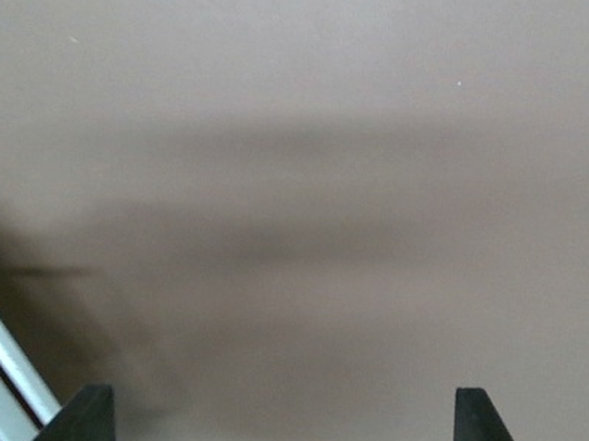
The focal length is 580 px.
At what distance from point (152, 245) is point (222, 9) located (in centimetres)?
23.0

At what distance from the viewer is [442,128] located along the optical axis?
0.512 metres

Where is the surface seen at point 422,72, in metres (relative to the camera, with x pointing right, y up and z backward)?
(0.113, 0.130, -0.496)

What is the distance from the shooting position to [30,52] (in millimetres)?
504

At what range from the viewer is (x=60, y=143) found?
1.745 feet

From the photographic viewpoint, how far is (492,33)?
0.481 meters

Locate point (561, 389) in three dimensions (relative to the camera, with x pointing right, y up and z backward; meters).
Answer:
(0.281, -0.177, -0.604)

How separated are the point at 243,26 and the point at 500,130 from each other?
0.246 m

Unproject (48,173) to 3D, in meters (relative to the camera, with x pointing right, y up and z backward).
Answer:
(-0.226, 0.044, -0.542)

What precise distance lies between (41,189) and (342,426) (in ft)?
1.275

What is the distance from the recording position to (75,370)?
0.616 metres

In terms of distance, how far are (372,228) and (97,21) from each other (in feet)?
1.004

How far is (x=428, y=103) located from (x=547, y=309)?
0.244 meters

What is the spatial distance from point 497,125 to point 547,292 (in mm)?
180

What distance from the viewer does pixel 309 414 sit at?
62.6 centimetres

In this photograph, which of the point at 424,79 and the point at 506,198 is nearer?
the point at 424,79

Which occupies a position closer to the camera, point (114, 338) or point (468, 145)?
point (468, 145)

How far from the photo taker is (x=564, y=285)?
56.2cm

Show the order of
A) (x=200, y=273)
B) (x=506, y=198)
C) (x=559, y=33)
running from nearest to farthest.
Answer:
1. (x=559, y=33)
2. (x=506, y=198)
3. (x=200, y=273)

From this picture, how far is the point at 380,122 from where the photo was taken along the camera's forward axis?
0.513m

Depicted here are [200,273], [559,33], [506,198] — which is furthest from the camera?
[200,273]

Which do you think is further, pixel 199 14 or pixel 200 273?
pixel 200 273

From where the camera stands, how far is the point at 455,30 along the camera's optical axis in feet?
1.580
